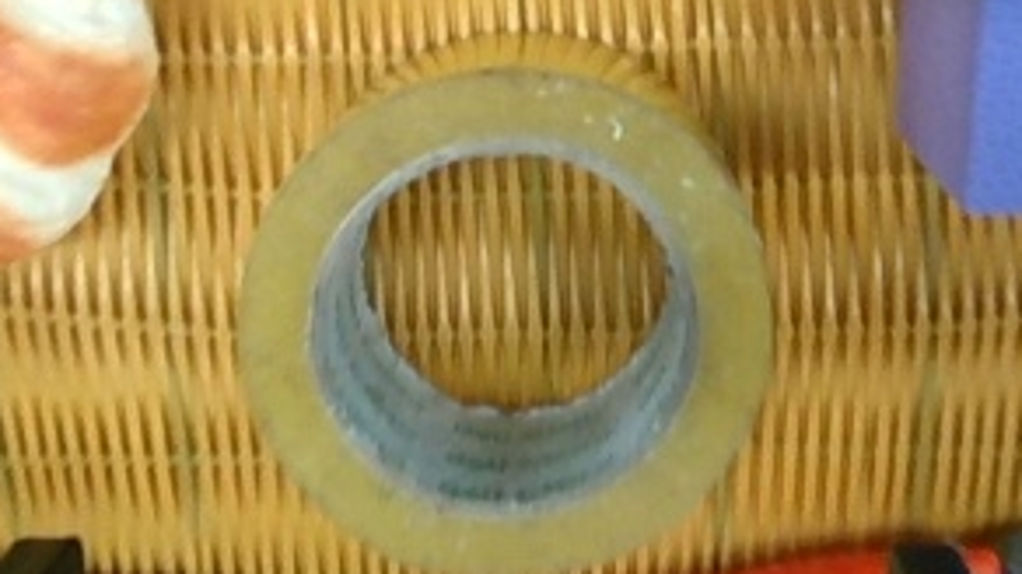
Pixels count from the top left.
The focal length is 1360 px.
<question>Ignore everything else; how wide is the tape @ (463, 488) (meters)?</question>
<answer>roughly 0.113 meters</answer>
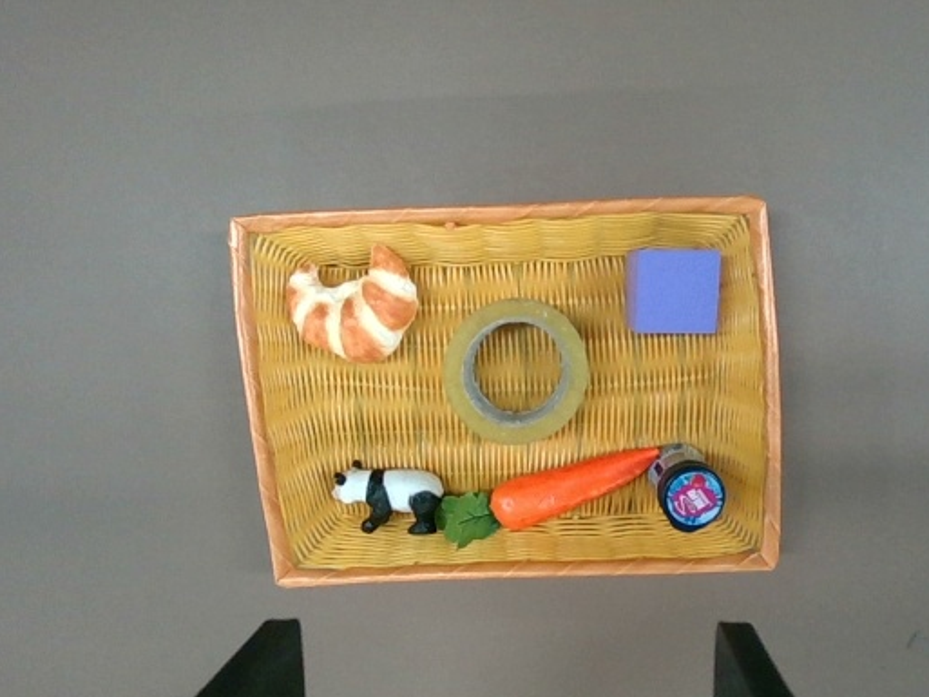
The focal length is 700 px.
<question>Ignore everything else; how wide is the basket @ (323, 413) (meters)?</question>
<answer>roughly 0.280 meters</answer>
